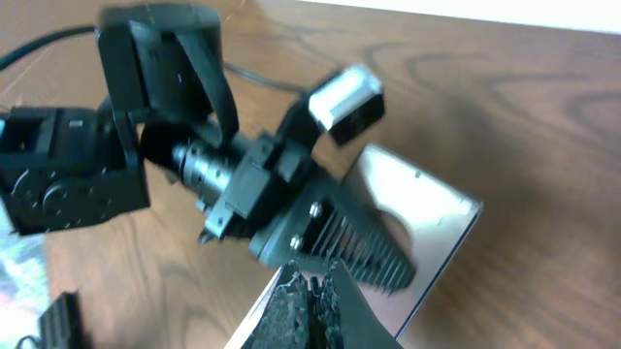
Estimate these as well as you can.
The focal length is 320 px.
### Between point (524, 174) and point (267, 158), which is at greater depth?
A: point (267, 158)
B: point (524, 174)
B

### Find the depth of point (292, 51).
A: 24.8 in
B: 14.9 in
A

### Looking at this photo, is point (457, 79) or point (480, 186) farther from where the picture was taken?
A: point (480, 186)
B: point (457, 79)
B

